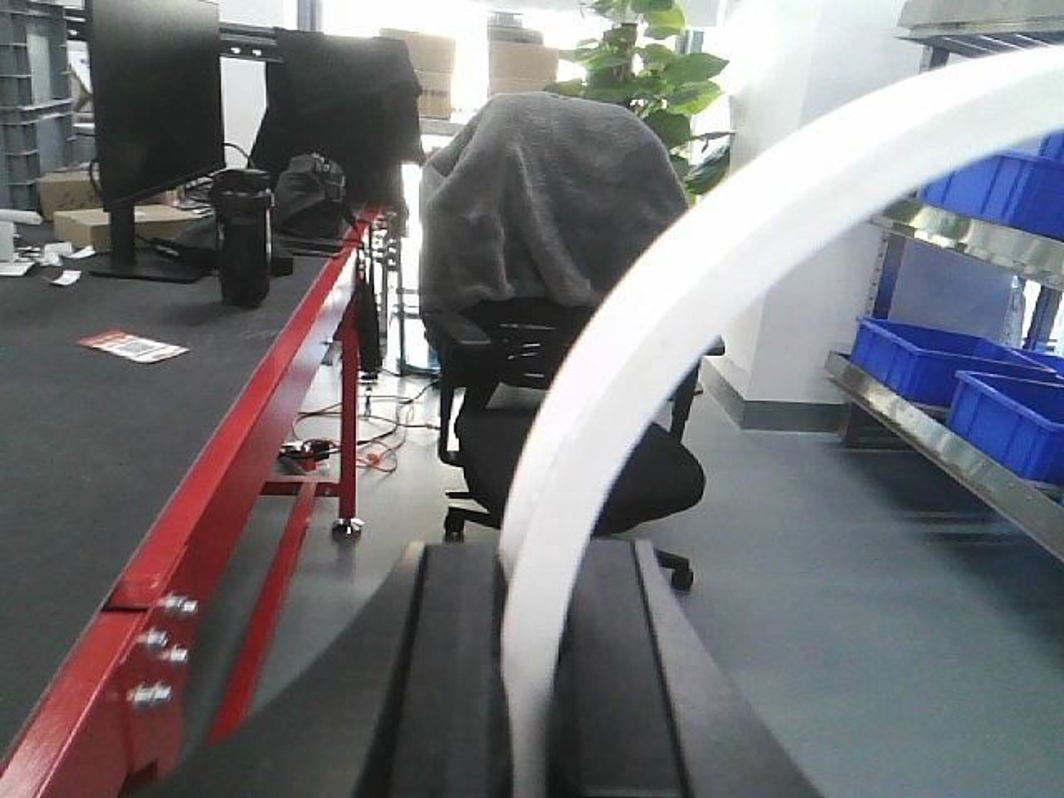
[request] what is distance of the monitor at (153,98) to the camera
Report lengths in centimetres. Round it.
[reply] The z-distance from the camera to the monitor at (153,98) is 128cm.
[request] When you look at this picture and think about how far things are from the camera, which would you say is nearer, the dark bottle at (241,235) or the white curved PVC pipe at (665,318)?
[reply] The dark bottle at (241,235) and the white curved PVC pipe at (665,318) differ in depth, and the closer of them is the white curved PVC pipe.
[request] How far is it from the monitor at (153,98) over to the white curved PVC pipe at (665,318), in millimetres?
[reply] The vector from the monitor at (153,98) to the white curved PVC pipe at (665,318) has a length of 1393mm.
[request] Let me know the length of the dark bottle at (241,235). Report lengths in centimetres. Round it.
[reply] Lengthwise, the dark bottle at (241,235) comes in at around 21cm.
